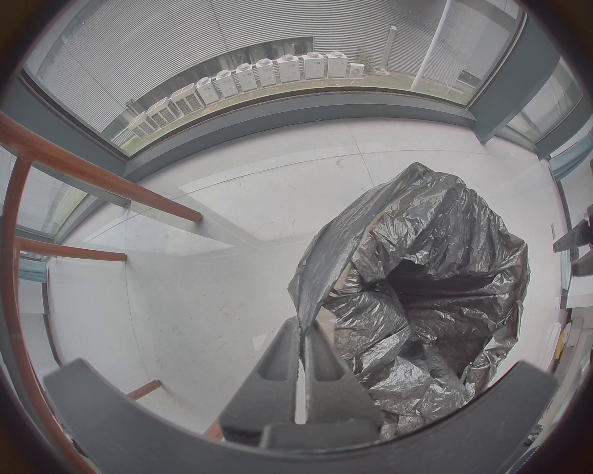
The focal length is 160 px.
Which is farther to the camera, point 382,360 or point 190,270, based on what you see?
point 190,270

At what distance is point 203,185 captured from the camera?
39.7cm

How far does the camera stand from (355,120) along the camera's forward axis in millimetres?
408

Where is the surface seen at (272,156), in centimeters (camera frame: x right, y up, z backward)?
(-6.1, 21.6, -39.9)

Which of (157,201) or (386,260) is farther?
(157,201)

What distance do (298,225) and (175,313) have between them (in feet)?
1.306

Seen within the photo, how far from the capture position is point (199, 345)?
322 millimetres

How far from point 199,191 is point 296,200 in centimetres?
27.4

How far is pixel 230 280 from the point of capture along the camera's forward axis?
34.7 cm

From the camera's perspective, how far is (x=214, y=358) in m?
0.315

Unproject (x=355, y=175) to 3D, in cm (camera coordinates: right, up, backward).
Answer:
(15.1, 15.6, -37.4)

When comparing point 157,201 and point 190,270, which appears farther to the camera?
point 190,270

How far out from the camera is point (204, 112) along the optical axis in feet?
1.193

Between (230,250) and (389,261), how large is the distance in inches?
13.38

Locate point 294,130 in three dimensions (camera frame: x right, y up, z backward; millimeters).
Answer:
(-3, 306, -411)

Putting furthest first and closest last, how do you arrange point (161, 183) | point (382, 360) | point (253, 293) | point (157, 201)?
1. point (161, 183)
2. point (253, 293)
3. point (157, 201)
4. point (382, 360)

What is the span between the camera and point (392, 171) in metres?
0.370

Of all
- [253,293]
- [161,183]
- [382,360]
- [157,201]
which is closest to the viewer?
[382,360]

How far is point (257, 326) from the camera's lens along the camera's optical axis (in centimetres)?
32.5

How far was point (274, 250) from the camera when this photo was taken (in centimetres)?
35.3

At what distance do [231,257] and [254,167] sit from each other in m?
0.238

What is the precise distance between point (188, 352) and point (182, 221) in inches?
14.03

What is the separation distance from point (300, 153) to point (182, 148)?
13.84 inches
